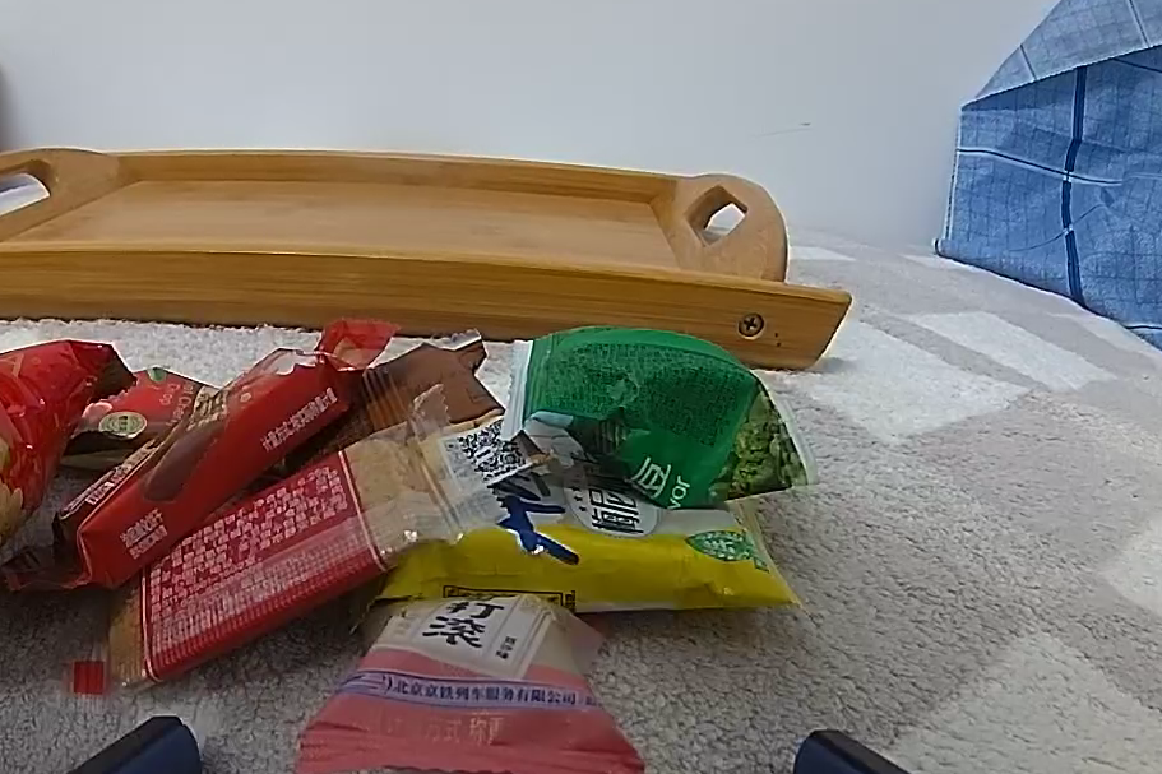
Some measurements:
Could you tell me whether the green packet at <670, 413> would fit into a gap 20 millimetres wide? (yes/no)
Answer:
no
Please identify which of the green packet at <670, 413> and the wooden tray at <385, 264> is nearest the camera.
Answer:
the green packet
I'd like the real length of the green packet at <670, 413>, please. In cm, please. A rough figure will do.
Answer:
6 centimetres
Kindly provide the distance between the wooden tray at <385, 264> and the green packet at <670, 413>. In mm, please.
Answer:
130 millimetres
